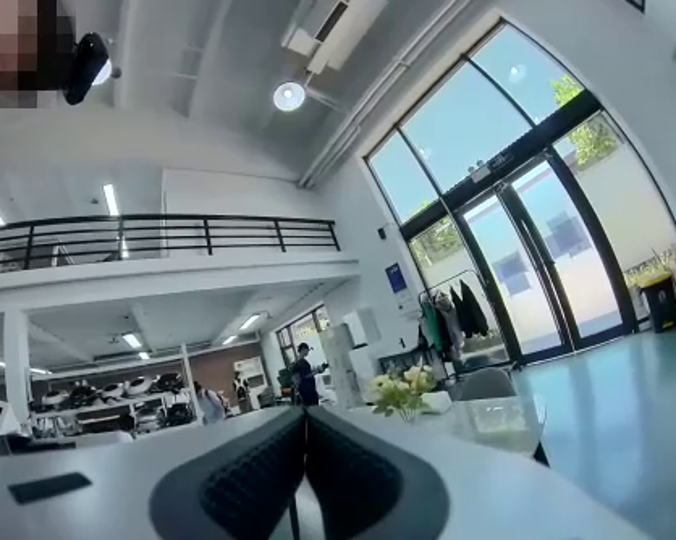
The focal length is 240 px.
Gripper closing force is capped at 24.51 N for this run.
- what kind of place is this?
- It's a bright, high-ceilinged indoor workspace with a mezzanine and big glass doors.
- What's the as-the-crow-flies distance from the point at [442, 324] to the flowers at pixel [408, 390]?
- 3.10 m
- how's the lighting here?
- bright daylight plus ceiling lights
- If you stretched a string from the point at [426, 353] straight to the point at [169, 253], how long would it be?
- 4.45 m
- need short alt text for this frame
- Tilted wide-angle view from a gripper over a white table, with people in the background of an open two-level room.
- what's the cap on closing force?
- 24.51 N
